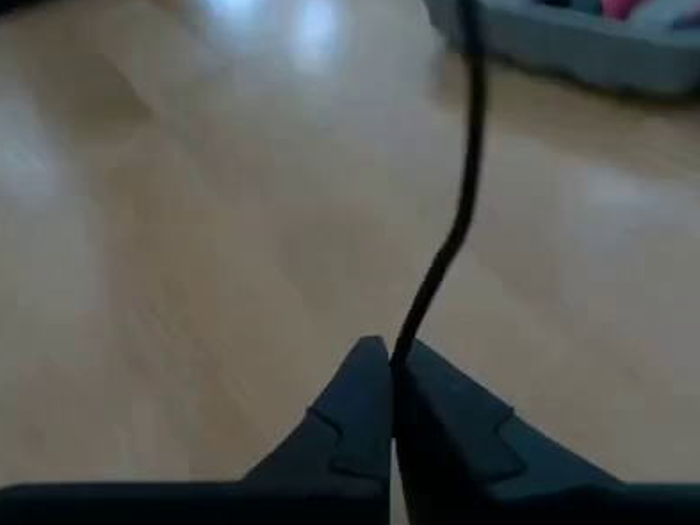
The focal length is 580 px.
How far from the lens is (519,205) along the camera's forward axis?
0.17m

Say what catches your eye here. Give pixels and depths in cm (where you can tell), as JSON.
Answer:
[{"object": "wire", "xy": [467, 207]}, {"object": "tool kit", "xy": [688, 20], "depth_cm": 19.0}]

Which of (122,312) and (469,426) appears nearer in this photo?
(469,426)

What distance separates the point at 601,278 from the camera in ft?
0.47

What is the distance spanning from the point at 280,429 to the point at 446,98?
0.477 ft

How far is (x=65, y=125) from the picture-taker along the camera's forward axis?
0.26 metres

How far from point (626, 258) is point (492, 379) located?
51 millimetres

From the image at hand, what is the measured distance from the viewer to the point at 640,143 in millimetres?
182

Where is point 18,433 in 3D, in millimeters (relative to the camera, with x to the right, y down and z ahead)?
(-81, 42, 138)

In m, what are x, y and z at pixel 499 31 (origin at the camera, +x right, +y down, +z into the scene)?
(0.056, -0.087, 0.217)

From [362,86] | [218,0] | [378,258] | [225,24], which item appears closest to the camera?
[378,258]

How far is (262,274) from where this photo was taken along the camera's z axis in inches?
6.49

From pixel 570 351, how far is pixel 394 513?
5.4 centimetres

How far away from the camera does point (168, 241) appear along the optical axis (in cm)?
18.4

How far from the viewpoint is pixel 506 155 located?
18.7 cm

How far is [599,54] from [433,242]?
8.9 centimetres

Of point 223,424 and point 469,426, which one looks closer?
point 469,426

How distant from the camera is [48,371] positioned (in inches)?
5.94
